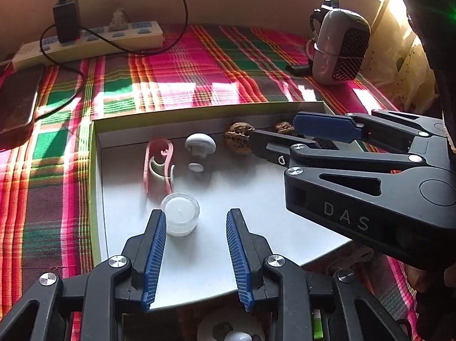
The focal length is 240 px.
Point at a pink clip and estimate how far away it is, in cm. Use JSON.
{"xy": [160, 149], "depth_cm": 19.1}
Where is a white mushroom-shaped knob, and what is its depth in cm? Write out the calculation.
Position in the image: (198, 143)
Edges: (192, 134), (208, 154)
Size in pixels = √((208 - 192)² + (154 - 134)²) = 26 px
Real size ≈ 2.1 cm
Distance from the camera = focal length × real size / size in pixels = 240 × 2.1 / 26 = 19.4 cm
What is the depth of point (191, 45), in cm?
37.1
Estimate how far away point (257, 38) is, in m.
0.44
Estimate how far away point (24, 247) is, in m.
0.14
